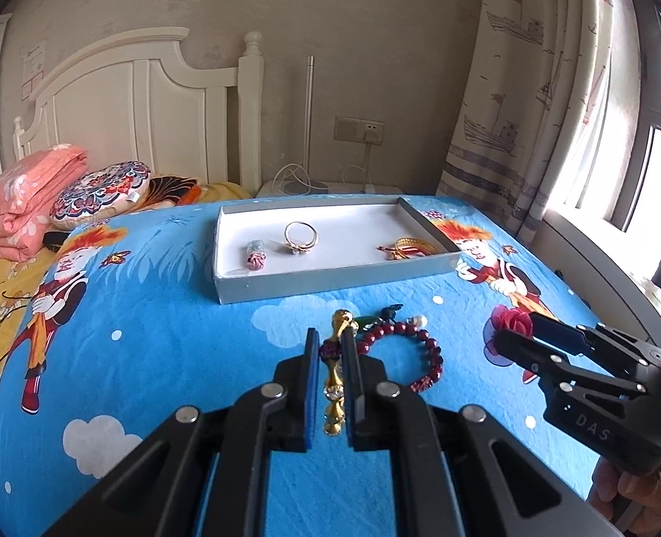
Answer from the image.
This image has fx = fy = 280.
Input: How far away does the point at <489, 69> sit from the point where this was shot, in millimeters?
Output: About 528 mm from the camera.
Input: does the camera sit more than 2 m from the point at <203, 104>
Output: no
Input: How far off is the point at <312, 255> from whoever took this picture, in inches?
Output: Somewhere near 13.2 in.
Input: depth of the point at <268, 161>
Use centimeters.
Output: Looks like 94.4 cm.
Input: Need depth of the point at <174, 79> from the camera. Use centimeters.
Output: That's 69.1 cm.
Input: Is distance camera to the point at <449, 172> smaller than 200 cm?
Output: yes
